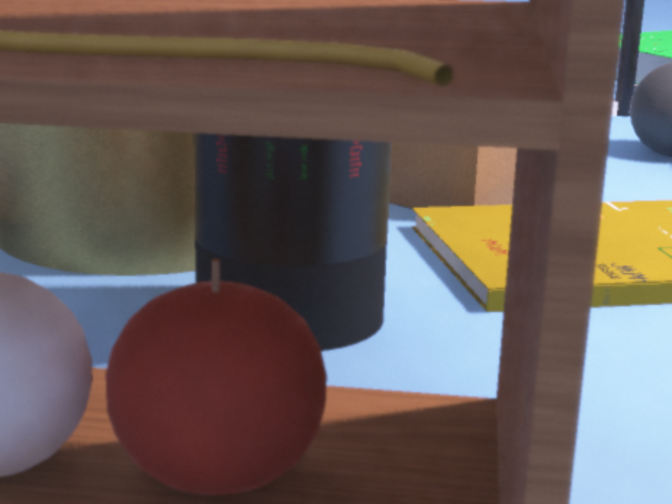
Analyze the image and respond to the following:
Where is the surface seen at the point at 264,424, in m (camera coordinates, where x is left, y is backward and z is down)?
(0.021, -0.355, 0.051)

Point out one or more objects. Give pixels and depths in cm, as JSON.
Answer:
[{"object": "book", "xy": [656, 253], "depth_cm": 63.2}]

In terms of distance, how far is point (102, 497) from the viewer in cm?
37.9

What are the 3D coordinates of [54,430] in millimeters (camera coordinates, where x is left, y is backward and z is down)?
(88, -372, 56)

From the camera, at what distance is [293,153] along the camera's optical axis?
494 mm

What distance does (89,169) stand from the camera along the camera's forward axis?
0.59 meters

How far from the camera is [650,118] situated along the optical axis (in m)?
0.86

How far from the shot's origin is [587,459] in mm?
437

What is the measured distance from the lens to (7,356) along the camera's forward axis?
358 mm

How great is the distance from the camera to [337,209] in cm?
50.7

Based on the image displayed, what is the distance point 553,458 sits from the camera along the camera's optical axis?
270 mm

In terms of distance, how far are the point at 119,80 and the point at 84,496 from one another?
0.560ft
